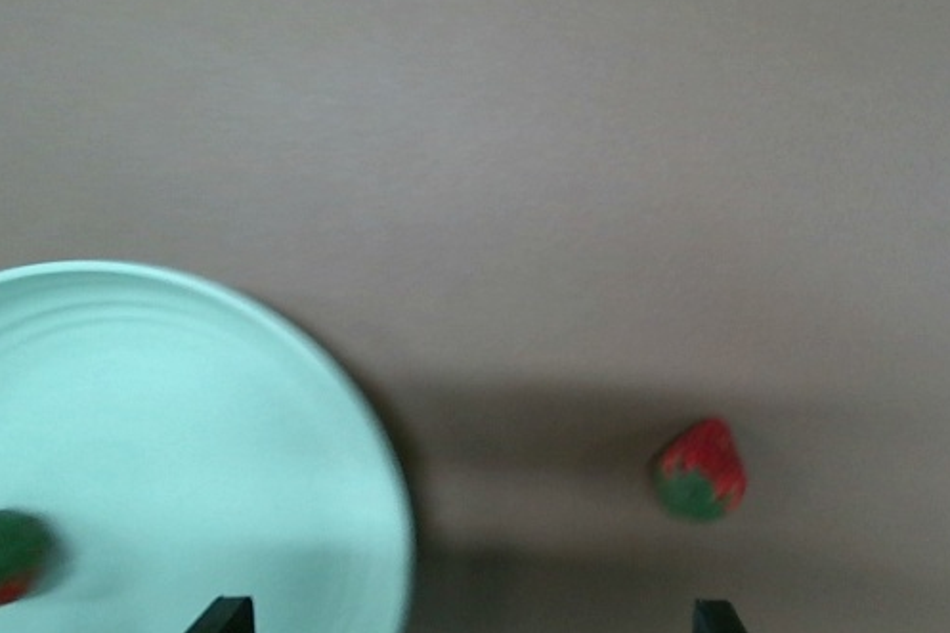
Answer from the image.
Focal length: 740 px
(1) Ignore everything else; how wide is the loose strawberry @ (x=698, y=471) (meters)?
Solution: Roughly 0.030 meters
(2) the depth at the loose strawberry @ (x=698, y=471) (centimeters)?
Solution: Roughly 24.4 centimeters
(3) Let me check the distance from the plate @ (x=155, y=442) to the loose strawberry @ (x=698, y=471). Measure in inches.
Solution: Roughly 7.4 inches
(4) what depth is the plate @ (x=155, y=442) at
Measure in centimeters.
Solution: Roughly 25.8 centimeters
